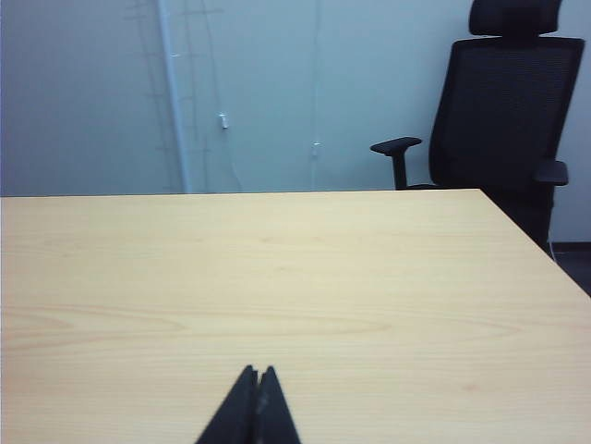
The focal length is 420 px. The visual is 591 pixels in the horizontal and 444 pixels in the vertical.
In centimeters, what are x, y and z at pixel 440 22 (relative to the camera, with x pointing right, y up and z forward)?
(62.1, 88.3, 188.5)

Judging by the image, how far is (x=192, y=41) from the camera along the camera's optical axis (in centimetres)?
190.7

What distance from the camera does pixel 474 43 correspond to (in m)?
1.769

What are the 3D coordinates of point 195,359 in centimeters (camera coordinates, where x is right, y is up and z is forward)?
(-9.3, -12.2, 37.2)

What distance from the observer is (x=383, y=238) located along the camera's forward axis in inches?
23.55

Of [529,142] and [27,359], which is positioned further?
[529,142]

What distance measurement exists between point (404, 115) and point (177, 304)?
1806 mm

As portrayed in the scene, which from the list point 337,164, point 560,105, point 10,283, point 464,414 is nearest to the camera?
point 464,414

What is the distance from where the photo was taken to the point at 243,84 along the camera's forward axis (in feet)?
6.502

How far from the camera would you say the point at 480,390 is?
1.105 feet

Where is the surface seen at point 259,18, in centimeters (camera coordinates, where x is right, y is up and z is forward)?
(-18.5, 89.7, 187.0)

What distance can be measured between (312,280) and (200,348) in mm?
157

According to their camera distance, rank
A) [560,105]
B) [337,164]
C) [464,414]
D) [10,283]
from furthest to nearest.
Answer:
[337,164]
[560,105]
[10,283]
[464,414]

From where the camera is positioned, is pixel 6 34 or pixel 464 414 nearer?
pixel 464 414

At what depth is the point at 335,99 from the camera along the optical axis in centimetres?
200.8

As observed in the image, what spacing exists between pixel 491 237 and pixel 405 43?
1.565m

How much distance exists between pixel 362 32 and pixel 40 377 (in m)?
1.890

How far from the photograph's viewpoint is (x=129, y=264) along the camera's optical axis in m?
0.533

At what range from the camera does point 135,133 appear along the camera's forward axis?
2061mm

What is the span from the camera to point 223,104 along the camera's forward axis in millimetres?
2017

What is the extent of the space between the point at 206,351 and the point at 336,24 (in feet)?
5.949

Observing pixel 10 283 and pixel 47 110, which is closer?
pixel 10 283

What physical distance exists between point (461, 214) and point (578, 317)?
281 mm
